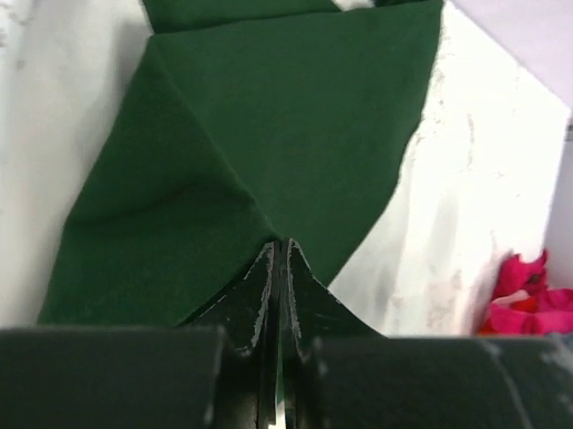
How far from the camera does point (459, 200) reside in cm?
39.9

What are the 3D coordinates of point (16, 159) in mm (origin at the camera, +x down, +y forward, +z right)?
(-20, 157, -100)

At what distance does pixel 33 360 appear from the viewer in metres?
0.033

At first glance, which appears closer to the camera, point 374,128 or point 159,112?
point 159,112

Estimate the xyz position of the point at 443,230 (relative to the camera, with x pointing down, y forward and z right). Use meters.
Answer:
(0.014, 0.389, 0.141)

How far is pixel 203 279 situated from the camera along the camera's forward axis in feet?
0.587

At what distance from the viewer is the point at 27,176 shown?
161 millimetres

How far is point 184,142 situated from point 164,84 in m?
0.024

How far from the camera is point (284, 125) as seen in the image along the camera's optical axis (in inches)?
9.01

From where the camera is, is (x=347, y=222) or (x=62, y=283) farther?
(x=347, y=222)

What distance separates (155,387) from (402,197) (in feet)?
1.048

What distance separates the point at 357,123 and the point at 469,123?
0.589 feet

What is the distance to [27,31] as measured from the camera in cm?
15.2

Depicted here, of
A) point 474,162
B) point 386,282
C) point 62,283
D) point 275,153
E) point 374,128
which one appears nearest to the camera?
point 62,283

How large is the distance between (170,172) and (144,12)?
0.068 meters

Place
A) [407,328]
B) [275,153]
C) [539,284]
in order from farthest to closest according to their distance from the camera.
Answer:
[539,284] > [407,328] > [275,153]

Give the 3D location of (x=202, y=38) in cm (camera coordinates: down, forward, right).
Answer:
(-7.6, 18.4, -3.6)

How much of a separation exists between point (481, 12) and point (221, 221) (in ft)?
0.973

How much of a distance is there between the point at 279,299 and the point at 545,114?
540 millimetres

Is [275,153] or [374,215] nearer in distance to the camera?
[275,153]

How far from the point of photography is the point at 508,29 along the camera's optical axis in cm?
36.6

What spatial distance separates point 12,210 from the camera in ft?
0.525

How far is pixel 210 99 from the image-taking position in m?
0.193
